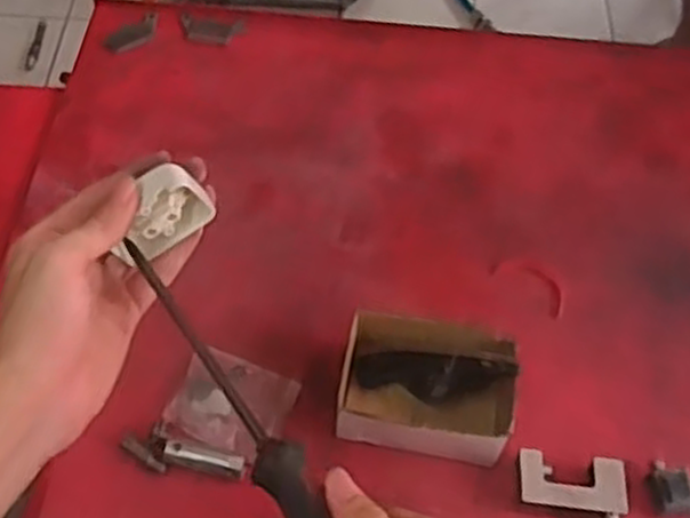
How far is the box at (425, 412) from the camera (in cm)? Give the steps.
Edges: (341, 370), (515, 404)
True size ≈ 15.2 cm
Size in the image = √((515 − 341)² + (404 − 370)²) = 177 px
Focal length ≈ 870 px
Depth = focal length × true size / size in the image = 870 × 15.2 / 177 = 74.7 cm
